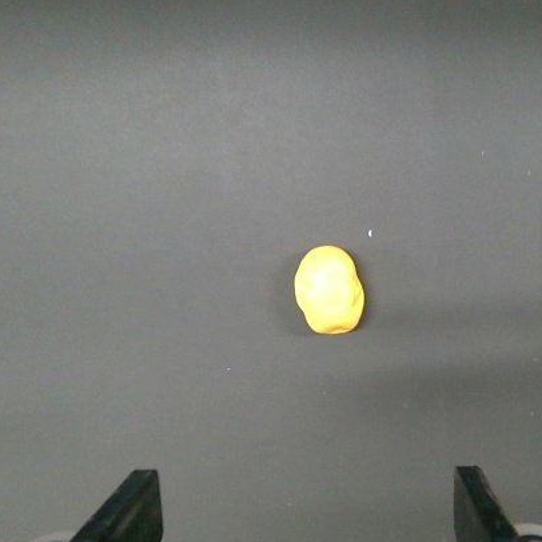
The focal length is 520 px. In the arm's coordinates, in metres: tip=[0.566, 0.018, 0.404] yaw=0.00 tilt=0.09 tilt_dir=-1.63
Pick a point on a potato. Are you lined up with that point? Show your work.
Potato: at (331, 289)
Spot straight below the gripper: (333, 305)
Error right in the picture ~ -0.002 m
Error up in the picture ~ 0.016 m
Picture right, in the arm's axes = (cos(yaw), sin(yaw)) = (cos(0.00), sin(0.00)) = (1.000, 0.000)
Picture up, in the arm's axes = (-sin(yaw), cos(yaw)) = (0.000, 1.000)
Move = error right * picture right + error up * picture up = -0.002 * (1.000, 0.000) + 0.016 * (0.000, 1.000) = (-0.002, 0.016) m
Target = tip + move = (0.566, 0.018) + (-0.002, 0.016) = (0.564, 0.034) m
Distance to move = sqrt((-0.002)**2 + 0.016**2) = 0.016 m
Lined up (within 0.02 m)? 0.016 < 0.02, so yes
